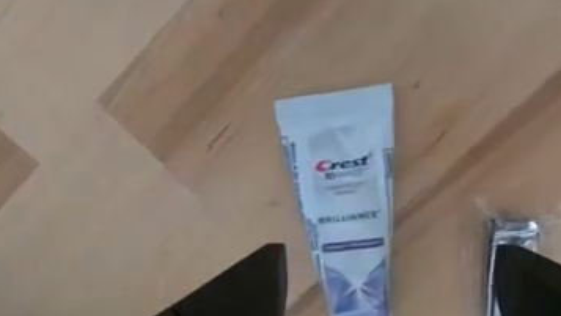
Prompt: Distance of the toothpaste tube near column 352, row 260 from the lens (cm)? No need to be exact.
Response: About 14 centimetres

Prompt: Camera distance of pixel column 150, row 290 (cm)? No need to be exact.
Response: About 18 centimetres

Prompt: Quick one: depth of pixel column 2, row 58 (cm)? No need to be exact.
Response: About 17 centimetres

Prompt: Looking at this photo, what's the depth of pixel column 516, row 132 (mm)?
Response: About 152 millimetres

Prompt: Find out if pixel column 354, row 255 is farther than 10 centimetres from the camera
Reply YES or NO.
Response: YES

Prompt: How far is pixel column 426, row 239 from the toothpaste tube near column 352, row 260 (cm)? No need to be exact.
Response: About 3 centimetres

